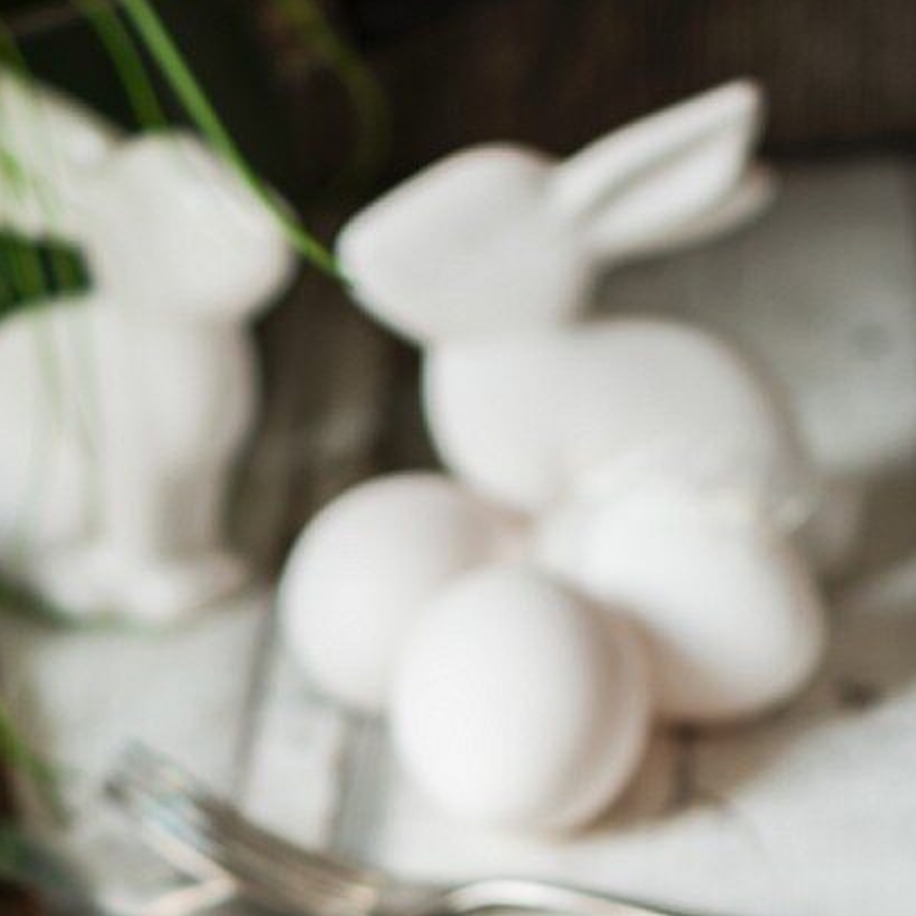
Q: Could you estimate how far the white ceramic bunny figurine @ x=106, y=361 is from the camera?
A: About 0.780 meters.
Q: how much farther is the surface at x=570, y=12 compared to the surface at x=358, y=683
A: About 0.257 meters.
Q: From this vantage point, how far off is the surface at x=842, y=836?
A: About 0.712 meters.
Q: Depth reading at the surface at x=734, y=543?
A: About 0.725 meters.
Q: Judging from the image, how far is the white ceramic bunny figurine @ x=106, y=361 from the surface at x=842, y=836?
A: About 0.181 meters.
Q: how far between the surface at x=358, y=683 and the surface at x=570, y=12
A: About 0.324 meters.
